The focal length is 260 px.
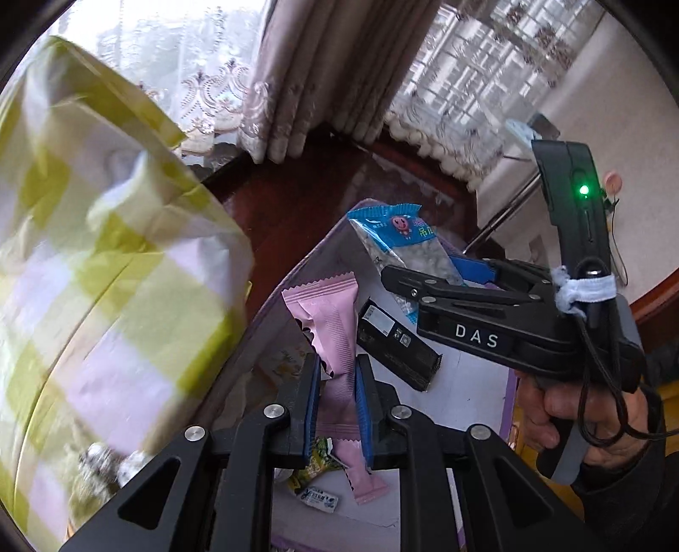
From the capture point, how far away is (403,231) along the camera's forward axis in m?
0.183

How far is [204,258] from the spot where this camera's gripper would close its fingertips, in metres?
0.096

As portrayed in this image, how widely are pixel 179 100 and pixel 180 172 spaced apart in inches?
28.82

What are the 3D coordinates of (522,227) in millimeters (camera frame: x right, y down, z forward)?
(959, -336, 1055)

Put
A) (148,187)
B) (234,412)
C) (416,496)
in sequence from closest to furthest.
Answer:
(416,496) → (148,187) → (234,412)

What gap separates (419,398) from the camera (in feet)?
0.956

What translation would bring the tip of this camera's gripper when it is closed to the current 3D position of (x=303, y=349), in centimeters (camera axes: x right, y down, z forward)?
(-3.2, 2.3, 13.2)

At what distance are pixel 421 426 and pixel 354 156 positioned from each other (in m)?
1.592

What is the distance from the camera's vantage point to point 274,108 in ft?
2.399

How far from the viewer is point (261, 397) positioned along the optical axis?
0.232 metres

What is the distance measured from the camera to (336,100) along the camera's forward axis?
1.132 metres

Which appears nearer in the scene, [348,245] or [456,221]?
[348,245]

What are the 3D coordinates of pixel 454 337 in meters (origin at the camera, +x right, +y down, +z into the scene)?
(0.053, 0.020, 0.107)

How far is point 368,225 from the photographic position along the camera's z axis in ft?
0.576

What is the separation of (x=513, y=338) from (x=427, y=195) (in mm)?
1648

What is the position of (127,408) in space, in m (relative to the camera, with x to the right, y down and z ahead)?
(-0.110, 0.061, 0.095)

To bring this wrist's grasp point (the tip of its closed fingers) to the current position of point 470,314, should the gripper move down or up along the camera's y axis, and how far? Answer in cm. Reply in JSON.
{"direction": "up", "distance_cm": 2.5}

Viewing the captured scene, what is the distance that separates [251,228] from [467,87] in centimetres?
131.2

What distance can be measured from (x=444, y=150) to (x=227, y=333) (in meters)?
1.555

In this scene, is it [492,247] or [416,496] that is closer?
[416,496]

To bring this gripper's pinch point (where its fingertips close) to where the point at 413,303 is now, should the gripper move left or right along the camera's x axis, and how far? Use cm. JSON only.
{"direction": "right", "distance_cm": 4.8}

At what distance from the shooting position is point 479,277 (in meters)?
0.181

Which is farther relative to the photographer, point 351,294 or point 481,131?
point 481,131

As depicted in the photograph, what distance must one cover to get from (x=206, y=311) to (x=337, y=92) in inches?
56.72

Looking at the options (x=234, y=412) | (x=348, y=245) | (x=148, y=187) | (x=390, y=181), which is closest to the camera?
(x=148, y=187)

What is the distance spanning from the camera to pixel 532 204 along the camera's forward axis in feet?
3.134

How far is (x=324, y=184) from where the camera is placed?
1182 millimetres
